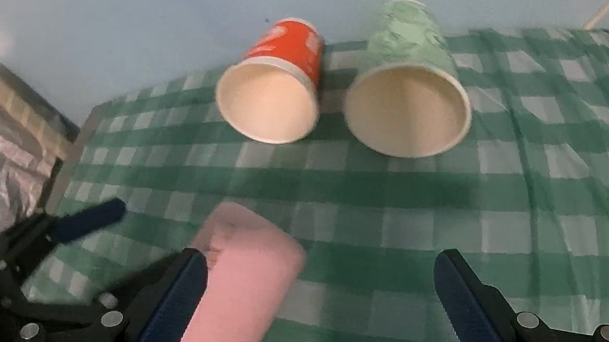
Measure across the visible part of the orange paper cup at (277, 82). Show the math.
Actual size ≈ 7.8 cm
Edges: (249, 52), (315, 122)
Apparent size = √((315 - 249)² + (122 - 52)²) = 96 px
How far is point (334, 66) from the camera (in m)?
0.319
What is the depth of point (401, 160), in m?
0.239
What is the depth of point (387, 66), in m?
0.180
